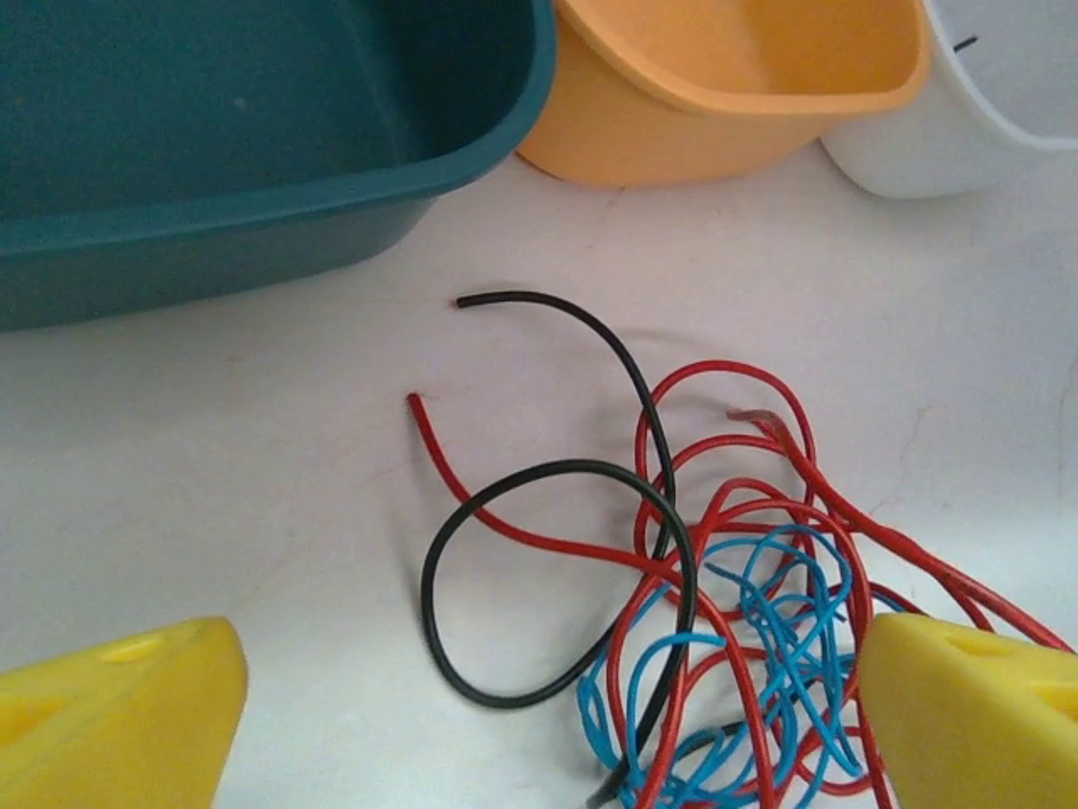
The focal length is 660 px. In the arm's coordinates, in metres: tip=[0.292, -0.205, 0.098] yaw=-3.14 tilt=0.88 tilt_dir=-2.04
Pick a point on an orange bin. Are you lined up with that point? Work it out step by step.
Orange bin: at (676, 91)
Going straight down, the gripper lands at: (389, 635)
Error right in the image ~ 0.042 m
Error up in the image ~ 0.125 m
Image right, in the arm's axes = (cos(yaw), sin(yaw)) = (cos(-3.14), sin(-3.14)) = (-1.000, -0.002)
Image up, in the arm's axes = (-sin(yaw), cos(yaw)) = (0.002, -1.000)
Move = error right * image right + error up * image up = 0.042 * (-1.000, -0.002) + 0.125 * (0.002, -1.000) = (-0.042, -0.125) m
New position = tip + move = (0.292, -0.205) + (-0.042, -0.125) = (0.250, -0.330) m
Distance to move = sqrt((-0.042)**2 + (-0.125)**2) = 0.132 m
Lined up (within 0.02 m)? 0.132 >= 0.02, so no
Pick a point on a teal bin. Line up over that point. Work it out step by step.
Teal bin: at (199, 147)
Going straight down, the gripper lands at: (389, 635)
Error right in the image ~ -0.059 m
Error up in the image ~ 0.117 m
Image right, in the arm's axes = (cos(yaw), sin(yaw)) = (cos(-3.14), sin(-3.14)) = (-1.000, -0.002)
Image up, in the arm's axes = (-sin(yaw), cos(yaw)) = (0.002, -1.000)
Move = error right * image right + error up * image up = -0.059 * (-1.000, -0.002) + 0.117 * (0.002, -1.000) = (0.059, -0.117) m
New position = tip + move = (0.292, -0.205) + (0.059, -0.117) = (0.351, -0.322) m
Distance to move = sqrt(0.059**2 + (-0.117)**2) = 0.131 m
Lined up already (within 0.02 m)? 0.131 >= 0.02, so no
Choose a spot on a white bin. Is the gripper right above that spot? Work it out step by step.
White bin: at (994, 113)
Going straight down, the gripper lands at: (389, 635)
Error right in the image ~ 0.188 m
Error up in the image ~ 0.175 m
Image right, in the arm's axes = (cos(yaw), sin(yaw)) = (cos(-3.14), sin(-3.14)) = (-1.000, -0.002)
Image up, in the arm's axes = (-sin(yaw), cos(yaw)) = (0.002, -1.000)
Move = error right * image right + error up * image up = 0.188 * (-1.000, -0.002) + 0.175 * (0.002, -1.000) = (-0.188, -0.175) m
New position = tip + move = (0.292, -0.205) + (-0.188, -0.175) = (0.104, -0.380) m
Distance to move = sqrt((-0.188)**2 + (-0.175)**2) = 0.257 m
Lined up (within 0.02 m)? 0.257 >= 0.02, so no
